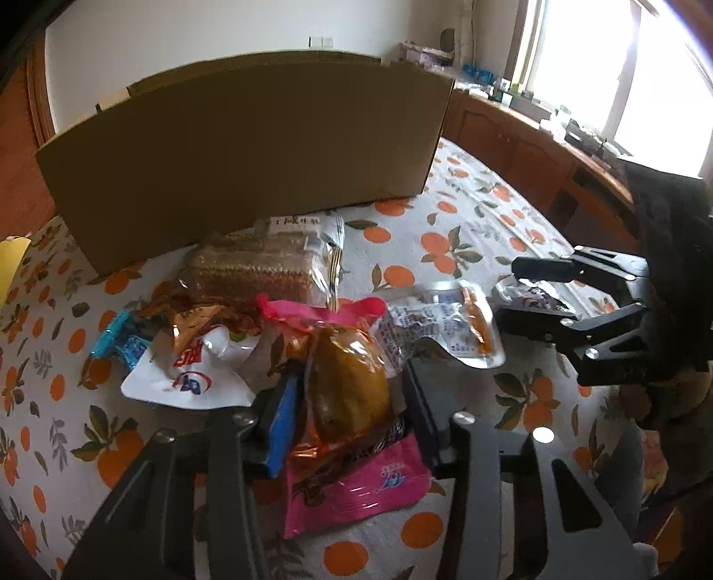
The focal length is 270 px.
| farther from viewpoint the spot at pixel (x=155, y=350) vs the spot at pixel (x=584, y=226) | the spot at pixel (x=584, y=226) |
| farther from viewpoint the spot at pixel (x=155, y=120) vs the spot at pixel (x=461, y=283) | the spot at pixel (x=461, y=283) |
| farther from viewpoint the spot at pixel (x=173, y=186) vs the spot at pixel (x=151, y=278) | the spot at pixel (x=151, y=278) |
